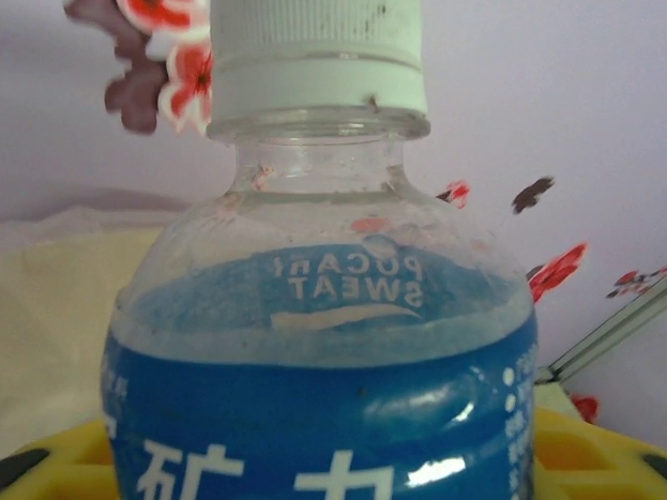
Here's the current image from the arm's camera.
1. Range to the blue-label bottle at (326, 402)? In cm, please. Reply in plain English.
Relative to the camera, the blue-label bottle at (326, 402) sits at a depth of 4.9 cm.
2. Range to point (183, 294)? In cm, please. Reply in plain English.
Relative to the camera, point (183, 294) sits at a depth of 6.1 cm.
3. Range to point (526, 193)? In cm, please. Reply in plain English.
Relative to the camera, point (526, 193) sits at a depth of 37.4 cm.
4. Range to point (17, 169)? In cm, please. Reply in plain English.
Relative to the camera, point (17, 169) sits at a depth of 21.5 cm.
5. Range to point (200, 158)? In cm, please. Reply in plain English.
Relative to the camera, point (200, 158) sits at a depth of 24.7 cm.
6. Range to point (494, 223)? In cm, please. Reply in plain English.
Relative to the camera, point (494, 223) sits at a depth of 39.1 cm.
